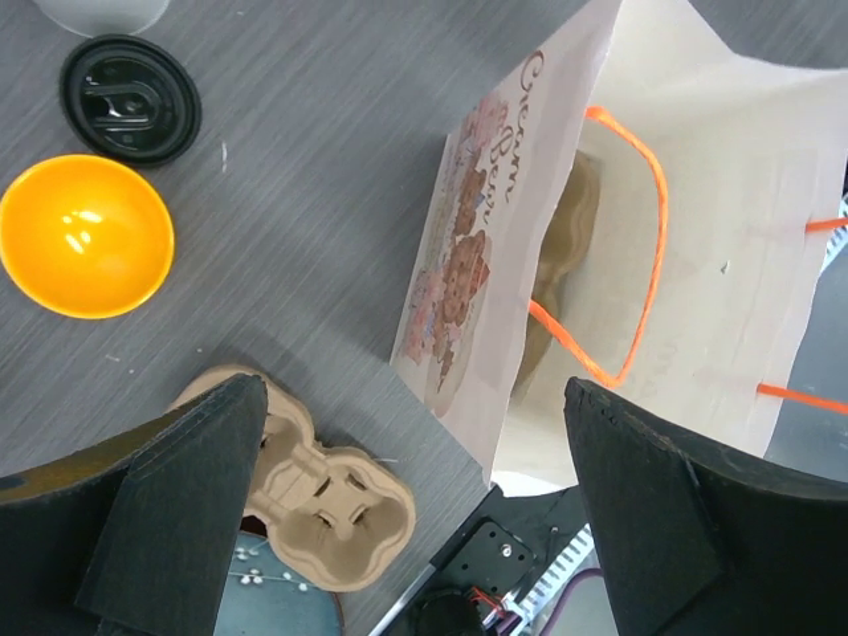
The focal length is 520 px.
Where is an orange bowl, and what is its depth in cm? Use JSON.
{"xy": [86, 228], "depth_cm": 38.1}
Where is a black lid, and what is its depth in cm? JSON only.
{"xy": [130, 102], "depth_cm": 36.2}
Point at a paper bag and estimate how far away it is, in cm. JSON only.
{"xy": [746, 135], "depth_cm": 26.4}
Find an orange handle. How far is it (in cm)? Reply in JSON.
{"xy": [596, 113], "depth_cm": 20.0}
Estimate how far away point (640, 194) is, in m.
0.357
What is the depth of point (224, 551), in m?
0.118
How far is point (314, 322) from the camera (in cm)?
44.7
